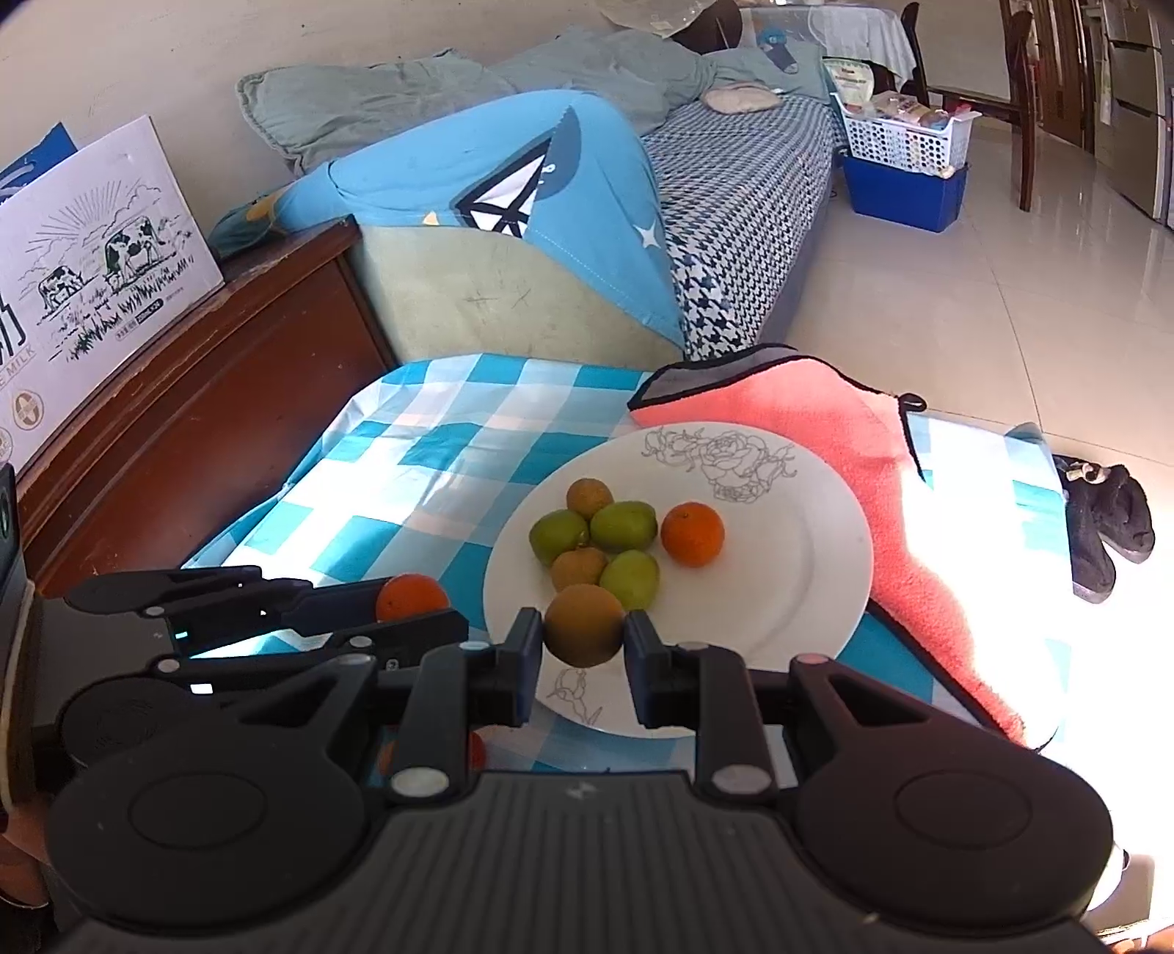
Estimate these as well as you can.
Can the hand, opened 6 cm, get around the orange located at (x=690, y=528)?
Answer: Yes
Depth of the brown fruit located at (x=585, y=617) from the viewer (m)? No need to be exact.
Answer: Around 0.14 m
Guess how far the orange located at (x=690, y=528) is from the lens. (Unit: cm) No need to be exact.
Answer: Around 27 cm
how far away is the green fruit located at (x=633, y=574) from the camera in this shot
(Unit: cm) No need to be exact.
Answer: Around 26 cm
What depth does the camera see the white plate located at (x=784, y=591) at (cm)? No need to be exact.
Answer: Around 25 cm
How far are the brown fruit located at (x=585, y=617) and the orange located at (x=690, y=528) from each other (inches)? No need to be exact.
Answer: Around 6 in
